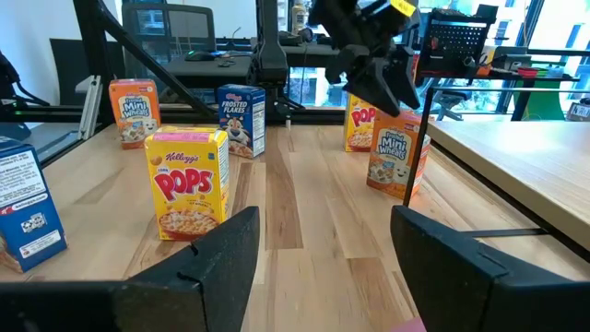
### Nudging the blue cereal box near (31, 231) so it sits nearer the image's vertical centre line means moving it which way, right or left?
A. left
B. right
B

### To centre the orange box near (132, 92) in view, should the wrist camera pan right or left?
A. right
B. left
B

